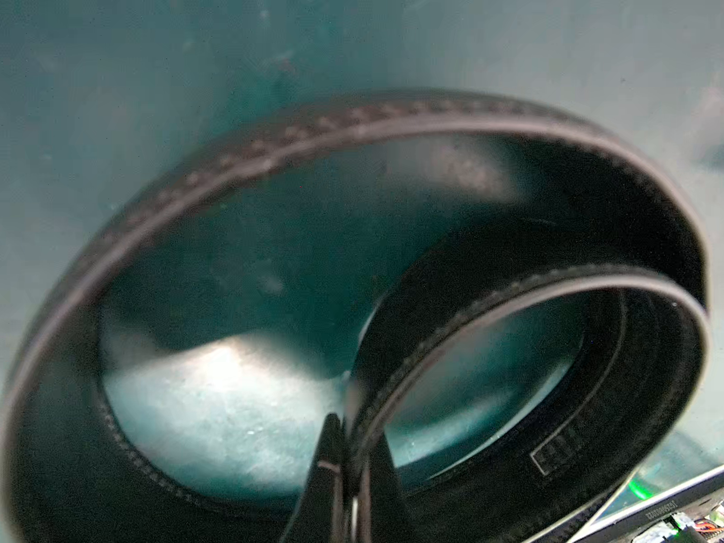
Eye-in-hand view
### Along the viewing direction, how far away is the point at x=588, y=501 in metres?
Along the camera's viewing axis, the point at x=588, y=501 is 0.14 m out.

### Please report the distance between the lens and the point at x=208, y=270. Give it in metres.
Measured from the camera, the point at x=208, y=270 is 0.08 m away.

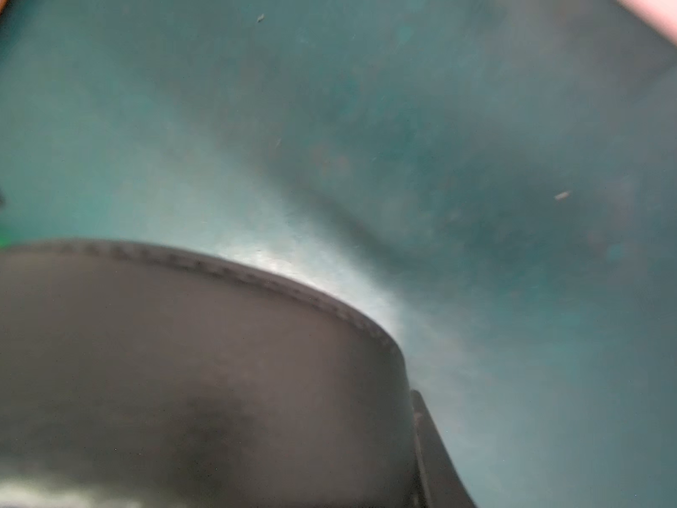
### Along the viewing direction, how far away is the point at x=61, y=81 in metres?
Along the camera's viewing axis, the point at x=61, y=81 is 0.31 m out.

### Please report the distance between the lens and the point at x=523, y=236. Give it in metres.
Measured from the camera, the point at x=523, y=236 is 0.22 m away.

